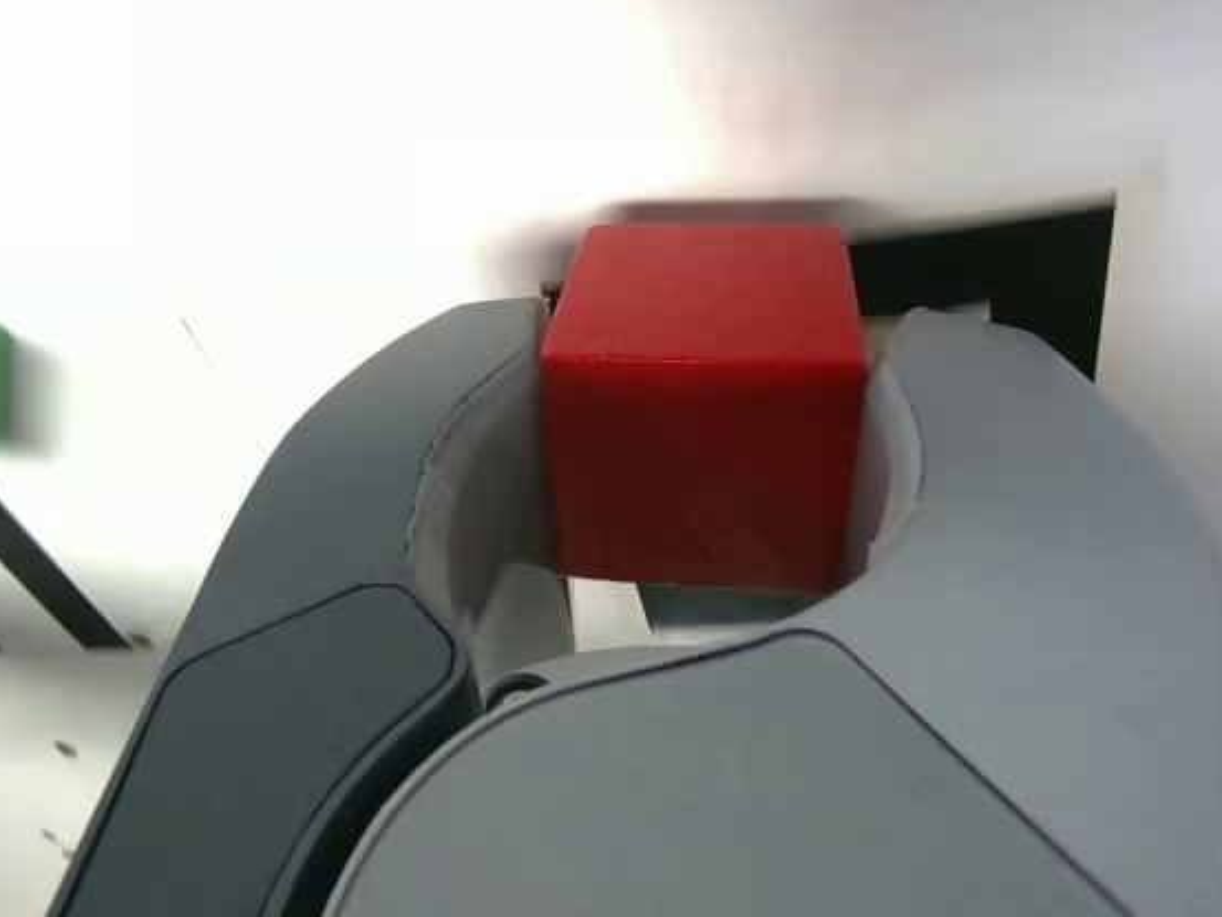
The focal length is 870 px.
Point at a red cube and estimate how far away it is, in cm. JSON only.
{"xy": [701, 348], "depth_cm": 10.6}
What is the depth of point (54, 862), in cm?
42.0
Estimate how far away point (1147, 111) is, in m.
0.128
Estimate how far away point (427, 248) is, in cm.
16.4
